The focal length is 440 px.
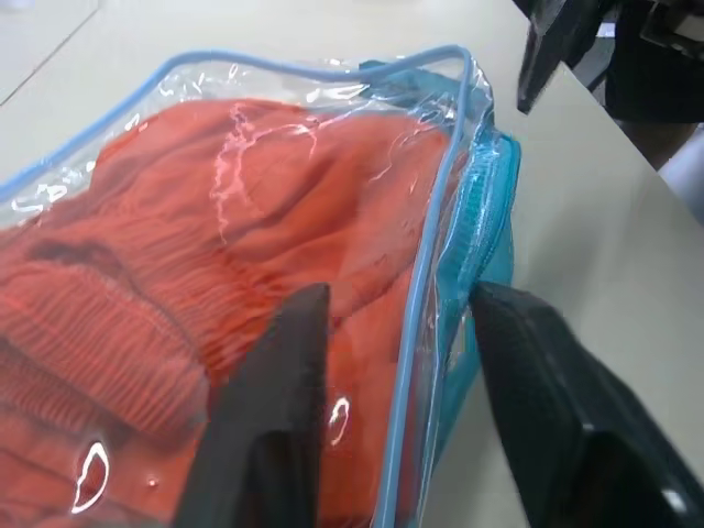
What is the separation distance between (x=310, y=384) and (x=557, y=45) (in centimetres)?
12.4

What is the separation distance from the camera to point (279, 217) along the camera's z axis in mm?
151

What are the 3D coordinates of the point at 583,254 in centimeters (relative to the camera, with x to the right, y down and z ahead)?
(10.6, -0.5, 19.6)

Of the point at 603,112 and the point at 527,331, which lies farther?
the point at 603,112

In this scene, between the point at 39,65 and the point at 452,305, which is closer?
the point at 452,305

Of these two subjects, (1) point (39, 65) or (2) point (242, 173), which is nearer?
(2) point (242, 173)

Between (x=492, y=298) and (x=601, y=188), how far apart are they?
0.179 m

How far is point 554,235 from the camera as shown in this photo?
0.664 feet

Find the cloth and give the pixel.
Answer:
(221, 221)

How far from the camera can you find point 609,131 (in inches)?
9.83

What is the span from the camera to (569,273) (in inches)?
7.40

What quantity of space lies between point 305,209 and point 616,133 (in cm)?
20.4

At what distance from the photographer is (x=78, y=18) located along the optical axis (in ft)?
1.282

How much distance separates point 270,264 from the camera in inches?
5.58

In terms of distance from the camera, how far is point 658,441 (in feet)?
0.200

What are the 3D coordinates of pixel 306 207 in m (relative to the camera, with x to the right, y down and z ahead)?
(-0.016, -0.021, 0.152)

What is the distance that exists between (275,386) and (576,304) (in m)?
0.153

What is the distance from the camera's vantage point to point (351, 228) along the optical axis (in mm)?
145
